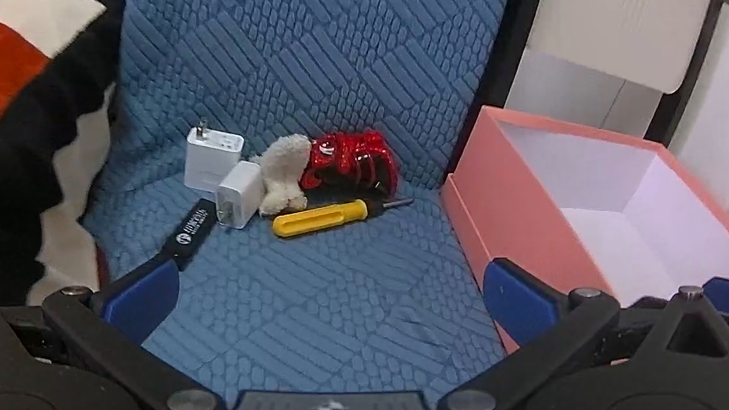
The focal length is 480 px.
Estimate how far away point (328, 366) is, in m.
0.314
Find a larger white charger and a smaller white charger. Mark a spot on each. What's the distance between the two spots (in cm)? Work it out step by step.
Larger white charger: pixel (211, 160), depth ≈ 42.7 cm
Smaller white charger: pixel (239, 203), depth ≈ 39.6 cm
Offset in the image plane ≈ 4.9 cm
Depth offset = 42.7 − 39.6 = 3.1 cm
Total distance = √(offset in the image plane² + depth offset²) = √(4.9² + 3.1²) = 5.8 cm
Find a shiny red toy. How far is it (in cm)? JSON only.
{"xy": [350, 163], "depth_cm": 45.1}
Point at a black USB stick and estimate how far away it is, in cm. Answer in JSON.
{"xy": [192, 239], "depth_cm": 37.8}
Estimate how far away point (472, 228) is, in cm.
44.3
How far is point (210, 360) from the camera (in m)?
0.297
